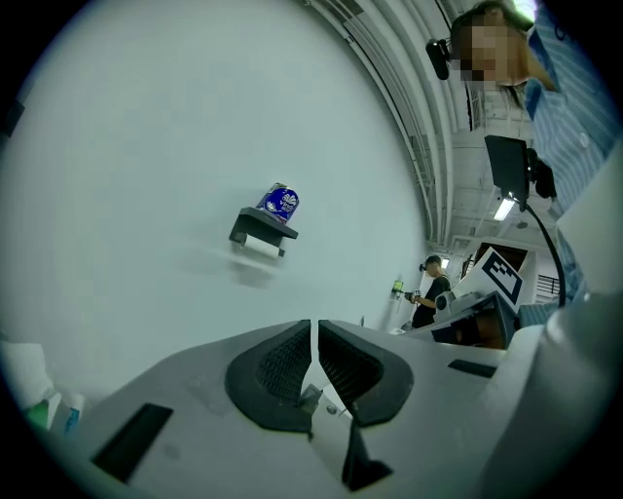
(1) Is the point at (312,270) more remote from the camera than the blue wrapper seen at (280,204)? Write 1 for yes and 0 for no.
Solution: 1
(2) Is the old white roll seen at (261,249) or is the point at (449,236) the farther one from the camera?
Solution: point at (449,236)
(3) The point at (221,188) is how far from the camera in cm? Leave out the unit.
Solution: 35.4
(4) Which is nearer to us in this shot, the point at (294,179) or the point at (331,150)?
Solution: point at (294,179)
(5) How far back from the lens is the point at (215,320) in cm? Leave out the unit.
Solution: 38.9
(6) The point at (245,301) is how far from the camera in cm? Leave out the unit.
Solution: 45.4
